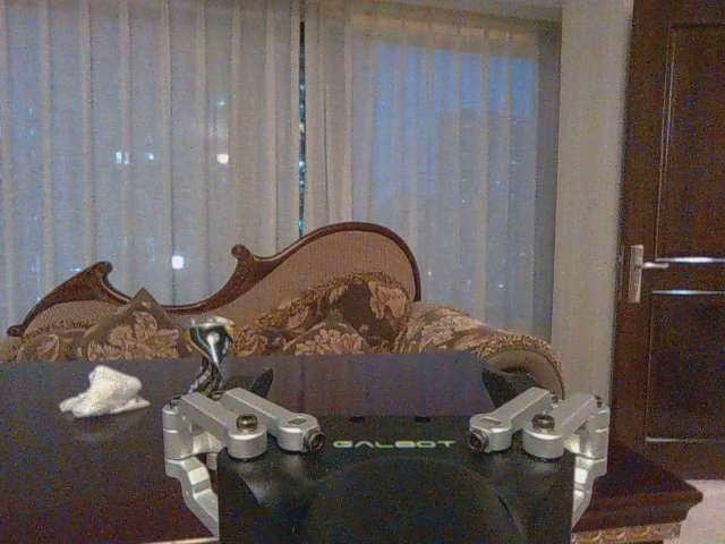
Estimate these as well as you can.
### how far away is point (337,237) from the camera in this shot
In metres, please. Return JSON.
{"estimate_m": 1.99}

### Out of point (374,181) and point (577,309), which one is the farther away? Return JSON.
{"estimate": "point (374,181)"}

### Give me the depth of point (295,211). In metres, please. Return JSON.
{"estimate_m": 2.57}

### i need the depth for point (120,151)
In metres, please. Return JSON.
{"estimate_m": 2.37}

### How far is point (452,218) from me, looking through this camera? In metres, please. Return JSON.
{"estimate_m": 2.76}

